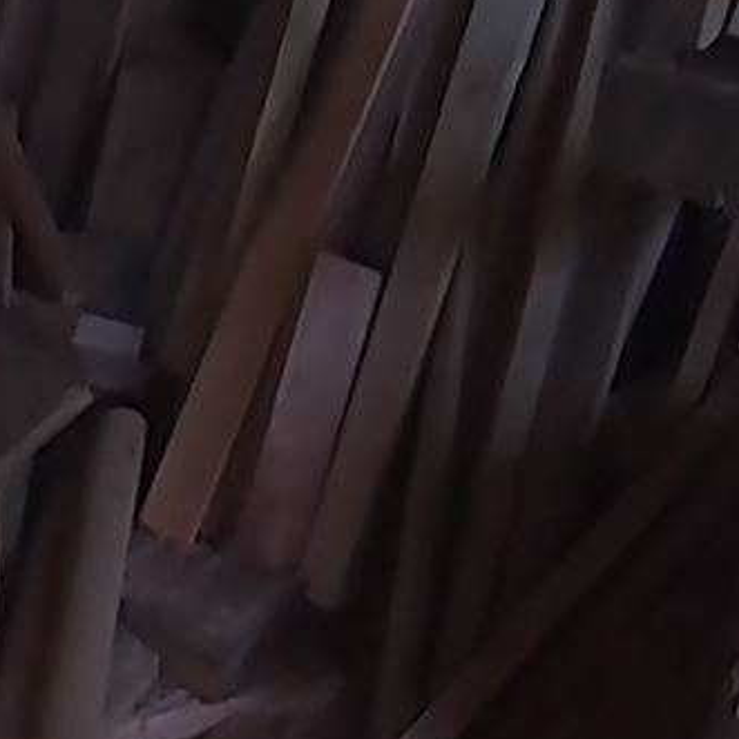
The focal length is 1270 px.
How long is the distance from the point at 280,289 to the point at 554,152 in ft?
0.828

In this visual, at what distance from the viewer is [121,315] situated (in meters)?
1.212

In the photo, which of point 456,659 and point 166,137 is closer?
point 456,659

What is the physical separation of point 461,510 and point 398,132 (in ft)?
1.039

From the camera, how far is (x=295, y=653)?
1075mm

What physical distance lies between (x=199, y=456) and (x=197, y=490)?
0.029m

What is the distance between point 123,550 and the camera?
103.9 cm

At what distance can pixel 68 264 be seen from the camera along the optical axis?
118.7cm

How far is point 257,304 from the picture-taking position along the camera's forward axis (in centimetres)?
108.6

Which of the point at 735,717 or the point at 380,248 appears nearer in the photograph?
the point at 735,717

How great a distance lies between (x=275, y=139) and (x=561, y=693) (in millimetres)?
555

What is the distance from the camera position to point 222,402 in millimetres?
1101

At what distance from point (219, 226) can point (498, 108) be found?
0.272 metres

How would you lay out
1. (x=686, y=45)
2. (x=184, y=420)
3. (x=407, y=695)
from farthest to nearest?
(x=184, y=420), (x=407, y=695), (x=686, y=45)

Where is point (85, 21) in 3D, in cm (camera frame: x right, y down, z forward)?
(-28.6, -35.0, 129.2)

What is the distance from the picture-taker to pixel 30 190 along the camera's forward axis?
1.243 m

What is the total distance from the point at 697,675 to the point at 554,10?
0.523 m

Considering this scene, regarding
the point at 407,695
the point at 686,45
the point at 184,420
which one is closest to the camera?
the point at 686,45

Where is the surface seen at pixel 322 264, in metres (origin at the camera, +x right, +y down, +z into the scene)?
(-0.039, -0.086, 1.049)

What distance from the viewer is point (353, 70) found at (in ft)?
3.475

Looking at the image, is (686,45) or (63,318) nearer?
(686,45)

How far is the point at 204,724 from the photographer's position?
101.1 centimetres

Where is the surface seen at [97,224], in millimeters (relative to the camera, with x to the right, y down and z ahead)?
(-269, -143, 1256)
